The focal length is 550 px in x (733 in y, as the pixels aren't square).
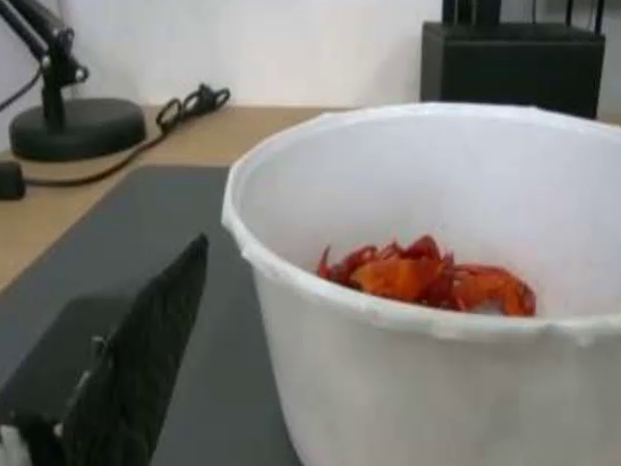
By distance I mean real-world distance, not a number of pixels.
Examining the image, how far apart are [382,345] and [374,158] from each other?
0.18 metres

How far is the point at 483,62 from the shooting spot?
2.008 feet

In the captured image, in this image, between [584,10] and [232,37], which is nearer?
[232,37]

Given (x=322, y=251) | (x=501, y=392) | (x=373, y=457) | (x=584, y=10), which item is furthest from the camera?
(x=584, y=10)

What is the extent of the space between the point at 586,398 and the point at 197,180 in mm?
440

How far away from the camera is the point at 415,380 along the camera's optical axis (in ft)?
0.57

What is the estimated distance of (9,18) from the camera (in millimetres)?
635

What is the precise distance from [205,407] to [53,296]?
14.8 centimetres

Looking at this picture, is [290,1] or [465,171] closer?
[465,171]

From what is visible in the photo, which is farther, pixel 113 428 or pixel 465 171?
pixel 465 171

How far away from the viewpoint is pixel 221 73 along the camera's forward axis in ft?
2.65

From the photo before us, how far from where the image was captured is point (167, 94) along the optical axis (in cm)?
82.3

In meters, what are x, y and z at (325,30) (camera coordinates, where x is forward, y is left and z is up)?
(0.773, -0.024, 0.210)

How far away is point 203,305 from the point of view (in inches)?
14.61

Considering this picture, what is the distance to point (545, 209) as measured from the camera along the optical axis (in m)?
0.33

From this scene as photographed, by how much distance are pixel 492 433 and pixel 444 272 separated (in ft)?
0.48

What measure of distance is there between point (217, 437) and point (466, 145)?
0.20m

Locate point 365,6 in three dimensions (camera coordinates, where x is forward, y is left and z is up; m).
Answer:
(0.759, -0.078, 0.232)

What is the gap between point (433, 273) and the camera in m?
0.31

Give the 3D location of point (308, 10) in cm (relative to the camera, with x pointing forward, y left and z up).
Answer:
(77.0, -0.1, 22.8)

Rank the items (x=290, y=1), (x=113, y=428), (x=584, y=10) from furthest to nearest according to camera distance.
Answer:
(x=584, y=10), (x=290, y=1), (x=113, y=428)

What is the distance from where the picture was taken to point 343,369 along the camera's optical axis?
7.41 inches
